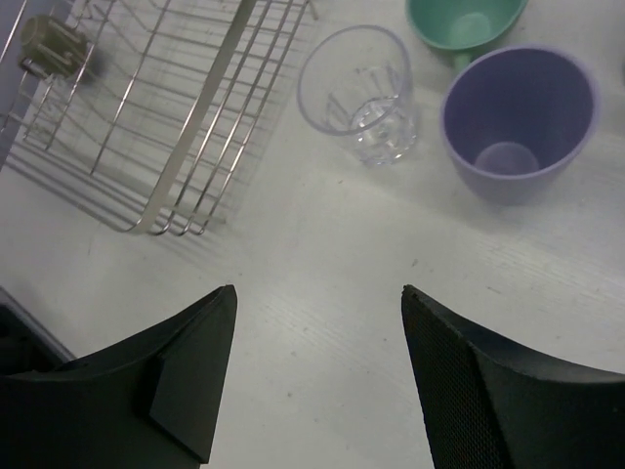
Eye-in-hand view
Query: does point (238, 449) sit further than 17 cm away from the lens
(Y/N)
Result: Y
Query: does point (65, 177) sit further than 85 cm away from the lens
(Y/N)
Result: N
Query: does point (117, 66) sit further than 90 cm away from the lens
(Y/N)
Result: N
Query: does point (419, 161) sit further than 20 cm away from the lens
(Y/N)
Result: Y
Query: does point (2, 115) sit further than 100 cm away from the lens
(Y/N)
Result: N
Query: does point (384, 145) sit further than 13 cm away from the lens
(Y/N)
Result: Y
